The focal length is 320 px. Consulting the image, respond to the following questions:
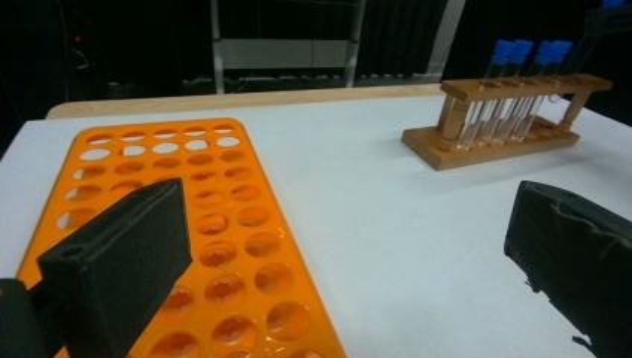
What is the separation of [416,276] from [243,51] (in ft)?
5.483

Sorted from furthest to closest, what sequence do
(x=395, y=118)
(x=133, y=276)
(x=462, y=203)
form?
(x=395, y=118) > (x=462, y=203) > (x=133, y=276)

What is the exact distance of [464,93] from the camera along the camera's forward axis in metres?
0.296

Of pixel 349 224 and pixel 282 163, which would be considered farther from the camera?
pixel 282 163

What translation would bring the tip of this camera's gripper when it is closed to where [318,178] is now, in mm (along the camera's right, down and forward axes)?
(-7, -9, 196)

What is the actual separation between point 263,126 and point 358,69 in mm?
2211

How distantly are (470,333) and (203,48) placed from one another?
2.185 meters

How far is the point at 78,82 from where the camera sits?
1238mm

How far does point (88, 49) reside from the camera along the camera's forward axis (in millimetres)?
1615

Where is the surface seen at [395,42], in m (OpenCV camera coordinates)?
(0.597, -1.028, 2.416)

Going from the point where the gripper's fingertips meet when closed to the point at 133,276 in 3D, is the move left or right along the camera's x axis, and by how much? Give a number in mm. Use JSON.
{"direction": "left", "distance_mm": 47}

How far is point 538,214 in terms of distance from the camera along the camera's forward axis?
76mm

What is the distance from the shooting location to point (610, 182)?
359mm

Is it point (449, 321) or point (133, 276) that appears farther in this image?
point (449, 321)

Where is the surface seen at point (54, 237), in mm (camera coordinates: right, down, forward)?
(-129, 29, 159)

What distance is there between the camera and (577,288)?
6.7 centimetres

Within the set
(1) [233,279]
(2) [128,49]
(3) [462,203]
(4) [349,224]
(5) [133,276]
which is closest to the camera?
(5) [133,276]

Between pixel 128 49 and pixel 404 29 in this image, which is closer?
pixel 128 49

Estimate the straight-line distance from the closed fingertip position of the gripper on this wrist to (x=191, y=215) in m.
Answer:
0.107

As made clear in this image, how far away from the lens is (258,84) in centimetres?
214.7

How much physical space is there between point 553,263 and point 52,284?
0.327ft

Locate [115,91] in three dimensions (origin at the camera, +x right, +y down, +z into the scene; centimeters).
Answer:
(-113.2, -49.7, 181.4)

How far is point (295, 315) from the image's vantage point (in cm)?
14.1

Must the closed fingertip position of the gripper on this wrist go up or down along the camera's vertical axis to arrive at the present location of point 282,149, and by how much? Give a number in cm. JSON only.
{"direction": "up", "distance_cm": 3.9}

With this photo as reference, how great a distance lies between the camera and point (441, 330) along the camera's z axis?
19.3 centimetres

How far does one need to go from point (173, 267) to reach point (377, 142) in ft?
1.065

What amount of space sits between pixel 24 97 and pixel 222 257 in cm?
137.4
